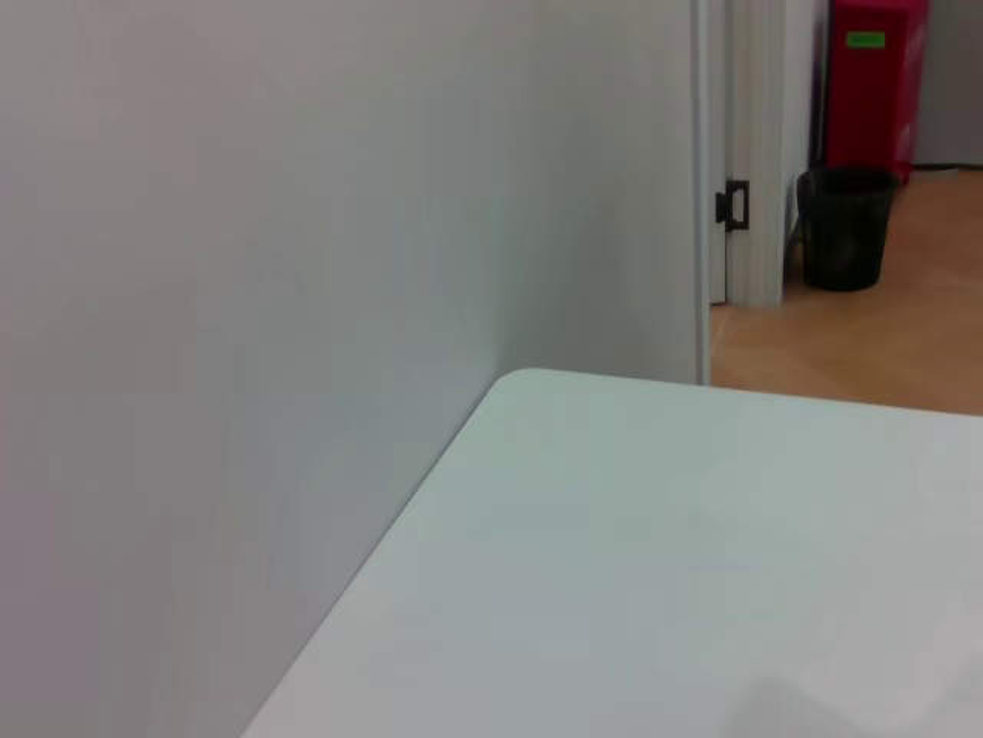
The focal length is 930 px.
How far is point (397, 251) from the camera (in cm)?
58.4
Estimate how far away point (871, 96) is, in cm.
278.5
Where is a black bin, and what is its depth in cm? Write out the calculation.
Pixel: (843, 226)
Edge pixels: (847, 168), (847, 291)
Apparent span = 291 − 168 = 123 px
True span ≈ 34.2 cm
Depth = focal length × true span / apparent span = 930 × 34.2 / 123 = 258.6 cm
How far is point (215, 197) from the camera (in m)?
0.43
